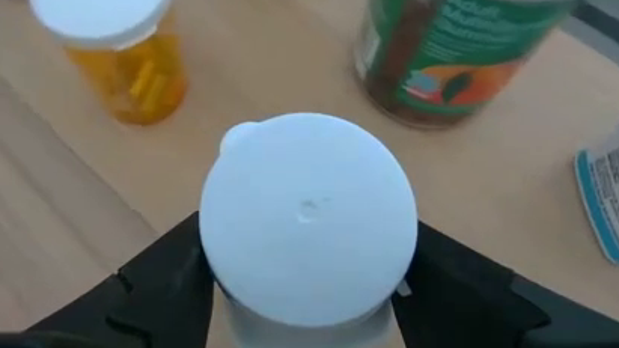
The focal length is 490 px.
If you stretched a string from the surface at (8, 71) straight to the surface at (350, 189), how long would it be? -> About 7.7 inches, straight-line.
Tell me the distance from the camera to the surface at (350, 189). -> I'd say 3.5 inches.
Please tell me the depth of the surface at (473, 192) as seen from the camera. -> It's roughly 8.2 inches from the lens.
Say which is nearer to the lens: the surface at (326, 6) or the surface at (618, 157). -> The surface at (618, 157).
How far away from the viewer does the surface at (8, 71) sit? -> It's about 8.2 inches away.
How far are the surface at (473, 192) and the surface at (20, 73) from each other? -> About 8.1 inches.
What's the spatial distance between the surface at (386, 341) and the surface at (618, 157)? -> The distance is about 4.2 inches.
